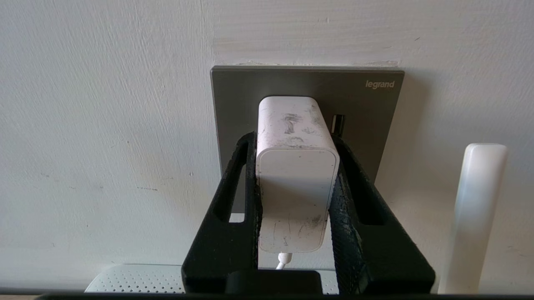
Width across the adapter, please. Answer in m. Approx. 0.03 m.
Depth-wise, the adapter or the dark grey square socket plate: which comes first? The adapter.
longest dimension the adapter
Answer in m. Approx. 0.07 m.
